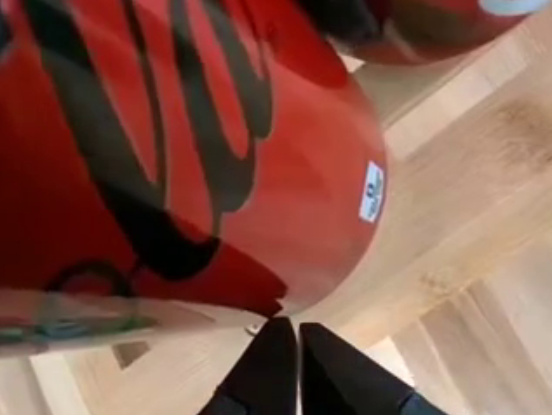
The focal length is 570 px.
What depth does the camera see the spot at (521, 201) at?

0.121 meters

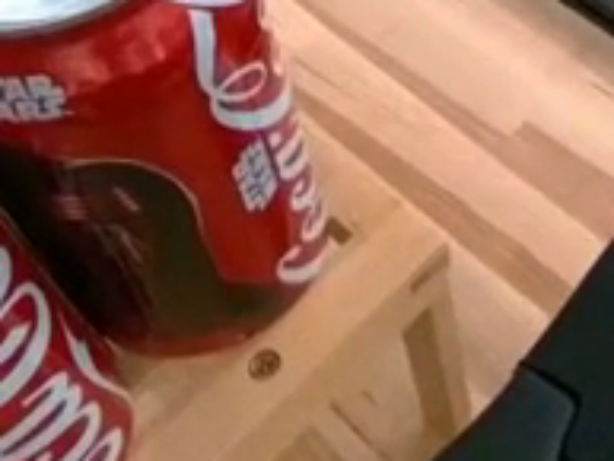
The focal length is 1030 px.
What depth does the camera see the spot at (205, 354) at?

0.272 meters

